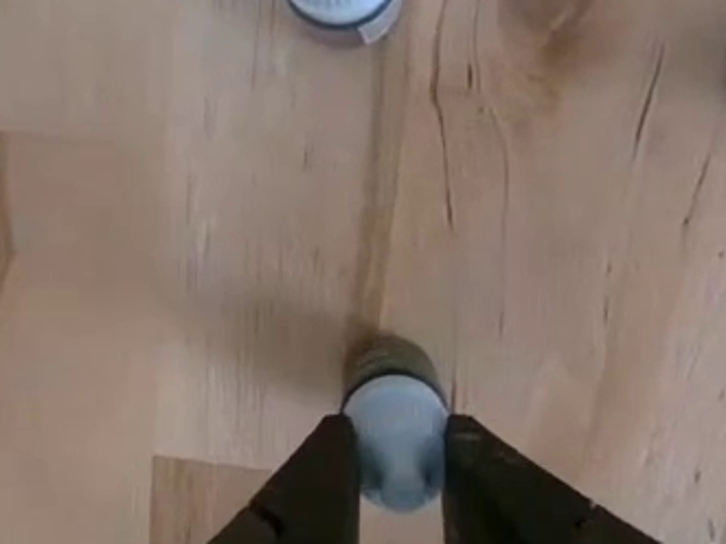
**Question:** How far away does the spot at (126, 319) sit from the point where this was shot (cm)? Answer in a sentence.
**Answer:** The spot at (126, 319) appears at a camera distance of 14.1 cm.

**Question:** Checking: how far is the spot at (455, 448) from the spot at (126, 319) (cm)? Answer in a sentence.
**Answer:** The Euclidean distance from the spot at (455, 448) to the spot at (126, 319) measures 7.8 cm.

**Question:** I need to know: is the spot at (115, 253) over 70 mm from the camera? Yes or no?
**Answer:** Yes

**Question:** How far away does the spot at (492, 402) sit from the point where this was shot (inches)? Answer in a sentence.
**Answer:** The spot at (492, 402) has a depth from the camera of 5.5 in.

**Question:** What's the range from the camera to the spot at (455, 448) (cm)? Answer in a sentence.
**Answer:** The distance between the lens and the spot at (455, 448) is 9.2 cm.

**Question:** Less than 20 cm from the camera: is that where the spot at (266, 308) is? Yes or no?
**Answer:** Yes

